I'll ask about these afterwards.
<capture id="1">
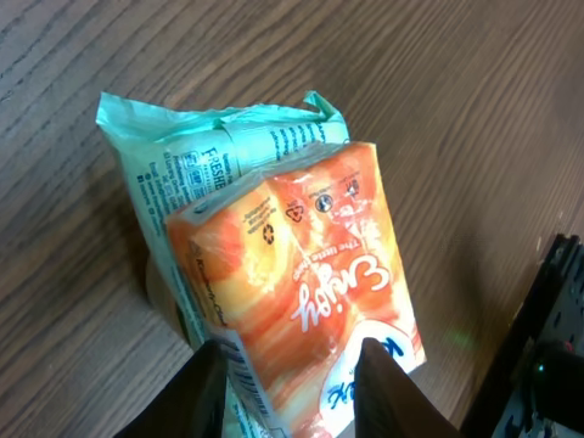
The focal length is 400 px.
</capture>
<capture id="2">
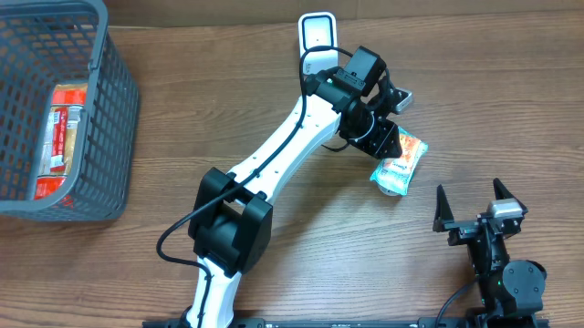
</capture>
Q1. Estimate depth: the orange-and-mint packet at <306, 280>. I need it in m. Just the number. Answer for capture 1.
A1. 0.097

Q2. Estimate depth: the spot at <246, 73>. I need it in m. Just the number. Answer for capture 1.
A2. 0.228

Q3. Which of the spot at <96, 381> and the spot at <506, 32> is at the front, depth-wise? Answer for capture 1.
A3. spot at <96, 381>

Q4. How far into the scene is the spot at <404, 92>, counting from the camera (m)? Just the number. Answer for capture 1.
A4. 0.296

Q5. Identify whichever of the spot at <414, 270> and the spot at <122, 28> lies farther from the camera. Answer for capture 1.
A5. spot at <414, 270>

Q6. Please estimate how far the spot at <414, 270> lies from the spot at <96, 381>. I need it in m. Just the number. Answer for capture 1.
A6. 0.231

